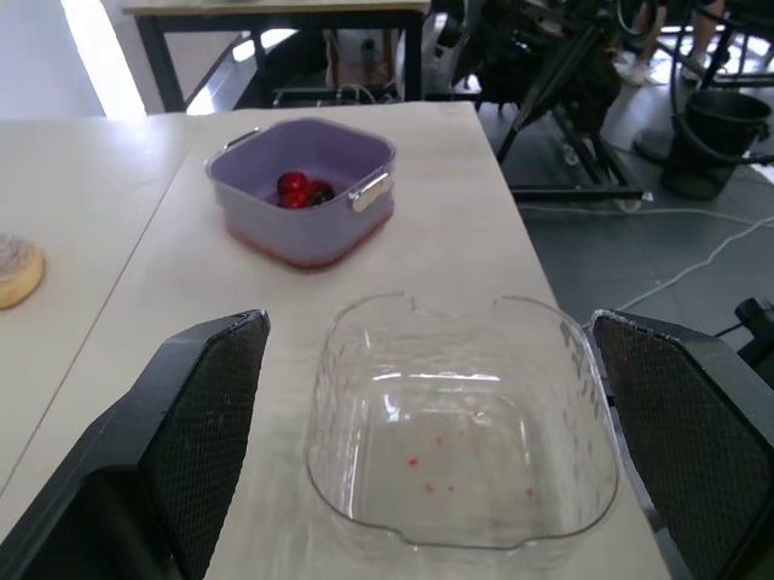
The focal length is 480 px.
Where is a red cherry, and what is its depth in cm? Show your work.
Location: (292, 181)
Endpoints: (277, 186), (307, 179)
Span in the image = √((307 - 277)² + (186 - 179)²) = 31 px
Physical span ≈ 3.1 cm
Distance from the camera = focal length × physical span / span in the image = 480 × 3.1 / 31 = 48.0 cm
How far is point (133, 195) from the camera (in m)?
0.53
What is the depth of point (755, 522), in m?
0.06
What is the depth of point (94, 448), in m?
0.06
